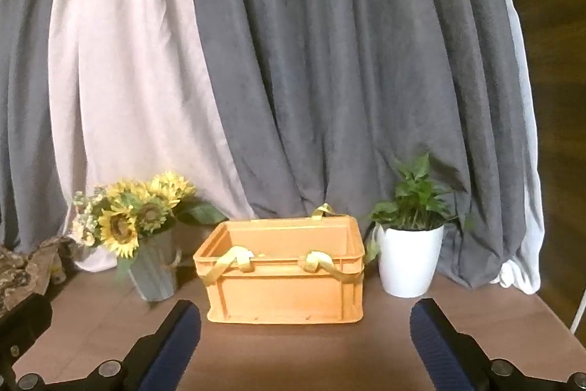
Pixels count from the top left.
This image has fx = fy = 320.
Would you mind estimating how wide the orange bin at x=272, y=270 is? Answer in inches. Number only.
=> 10.8
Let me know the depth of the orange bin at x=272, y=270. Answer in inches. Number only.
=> 20.3
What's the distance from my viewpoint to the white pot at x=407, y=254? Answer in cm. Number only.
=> 56.7
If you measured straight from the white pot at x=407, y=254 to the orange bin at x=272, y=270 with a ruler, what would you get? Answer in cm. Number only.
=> 24.8
